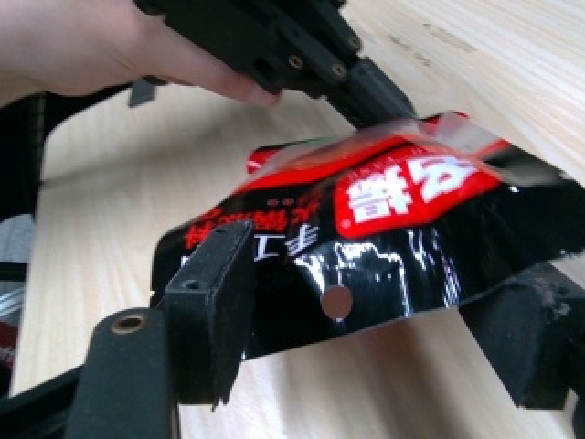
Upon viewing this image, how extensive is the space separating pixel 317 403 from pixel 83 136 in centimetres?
27.3

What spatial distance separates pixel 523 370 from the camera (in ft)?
0.240

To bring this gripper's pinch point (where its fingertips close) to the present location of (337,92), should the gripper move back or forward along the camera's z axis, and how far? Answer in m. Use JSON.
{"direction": "forward", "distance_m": 0.064}

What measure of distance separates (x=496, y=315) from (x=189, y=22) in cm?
14.1

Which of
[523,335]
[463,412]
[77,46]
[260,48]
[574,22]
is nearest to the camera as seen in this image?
[523,335]

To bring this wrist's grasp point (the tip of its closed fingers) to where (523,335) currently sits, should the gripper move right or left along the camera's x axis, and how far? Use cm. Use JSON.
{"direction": "right", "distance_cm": 2.9}

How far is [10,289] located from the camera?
43.11 inches

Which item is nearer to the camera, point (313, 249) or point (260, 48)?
point (313, 249)

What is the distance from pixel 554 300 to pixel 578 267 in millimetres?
88

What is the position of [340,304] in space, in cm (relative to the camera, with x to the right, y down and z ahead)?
(1.1, 1.9, 8.7)

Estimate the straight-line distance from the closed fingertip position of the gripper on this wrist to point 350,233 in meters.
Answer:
0.023

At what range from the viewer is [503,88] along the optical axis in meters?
0.201

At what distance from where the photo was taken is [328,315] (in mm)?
88

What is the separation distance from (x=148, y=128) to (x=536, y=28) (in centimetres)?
25.8

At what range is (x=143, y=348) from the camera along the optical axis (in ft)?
0.202

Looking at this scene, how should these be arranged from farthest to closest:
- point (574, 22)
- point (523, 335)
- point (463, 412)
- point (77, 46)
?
1. point (574, 22)
2. point (77, 46)
3. point (463, 412)
4. point (523, 335)

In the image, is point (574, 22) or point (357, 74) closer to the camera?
point (357, 74)

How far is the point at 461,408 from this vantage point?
0.122m

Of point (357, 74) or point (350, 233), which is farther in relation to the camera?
point (357, 74)

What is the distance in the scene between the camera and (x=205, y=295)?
69 mm

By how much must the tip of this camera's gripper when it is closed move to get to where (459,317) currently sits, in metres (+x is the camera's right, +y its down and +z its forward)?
(0.044, 0.027, 0.027)

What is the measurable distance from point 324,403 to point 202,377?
0.258ft

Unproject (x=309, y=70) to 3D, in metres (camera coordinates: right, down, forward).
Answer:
(0.008, -0.063, 0.168)

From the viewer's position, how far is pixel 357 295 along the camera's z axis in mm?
86

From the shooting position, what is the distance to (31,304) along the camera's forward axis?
21.3 cm

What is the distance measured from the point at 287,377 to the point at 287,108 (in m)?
0.166

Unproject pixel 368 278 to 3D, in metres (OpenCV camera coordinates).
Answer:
(0.017, 0.013, 0.086)
